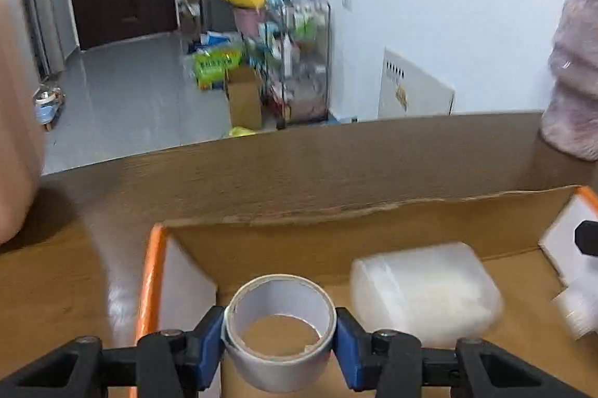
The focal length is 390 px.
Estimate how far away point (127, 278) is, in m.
0.276
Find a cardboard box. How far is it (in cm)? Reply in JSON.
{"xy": [244, 81], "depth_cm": 187.7}
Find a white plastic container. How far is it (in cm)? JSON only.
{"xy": [437, 294], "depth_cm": 21.1}
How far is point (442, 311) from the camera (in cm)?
20.6
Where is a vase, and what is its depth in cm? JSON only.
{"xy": [596, 55], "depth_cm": 31.8}
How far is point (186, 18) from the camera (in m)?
3.391
